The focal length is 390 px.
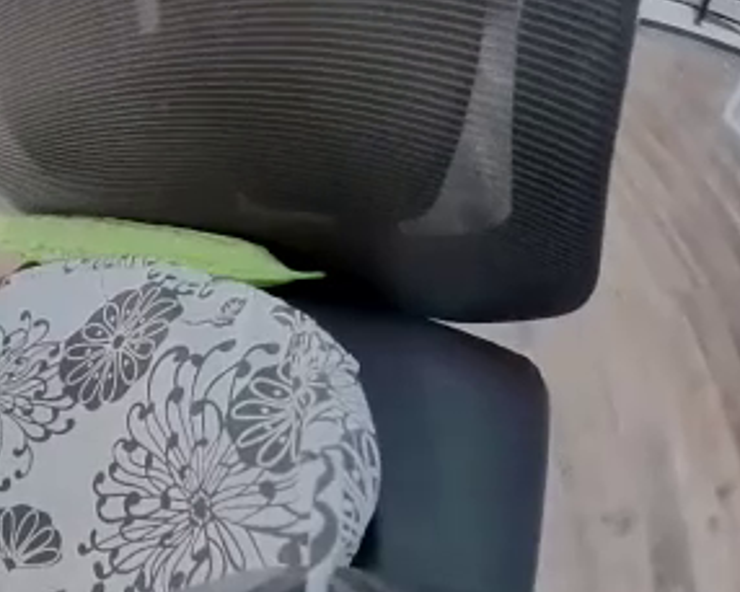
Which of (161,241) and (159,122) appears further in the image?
(161,241)

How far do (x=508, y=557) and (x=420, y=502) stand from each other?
2.03 inches

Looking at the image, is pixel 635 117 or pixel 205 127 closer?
pixel 205 127

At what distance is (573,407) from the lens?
26.15 inches

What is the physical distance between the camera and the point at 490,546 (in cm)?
16.1

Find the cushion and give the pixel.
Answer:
[107, 448]

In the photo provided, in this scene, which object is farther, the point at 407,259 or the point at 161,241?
the point at 161,241

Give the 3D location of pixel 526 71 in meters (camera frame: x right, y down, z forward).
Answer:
(0.063, -0.092, 0.151)

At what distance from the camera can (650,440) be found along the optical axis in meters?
0.621

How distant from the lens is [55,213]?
0.937ft

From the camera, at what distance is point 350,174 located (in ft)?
0.704

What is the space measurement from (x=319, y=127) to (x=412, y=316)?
13.7 cm

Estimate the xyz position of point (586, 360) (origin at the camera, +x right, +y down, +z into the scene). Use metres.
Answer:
(0.424, 0.112, 0.722)

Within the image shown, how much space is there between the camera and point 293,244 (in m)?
0.271

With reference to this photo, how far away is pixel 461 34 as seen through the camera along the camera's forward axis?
0.502ft

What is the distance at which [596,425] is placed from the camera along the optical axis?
0.642 meters

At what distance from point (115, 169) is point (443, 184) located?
0.223 metres

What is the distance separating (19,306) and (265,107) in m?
0.205
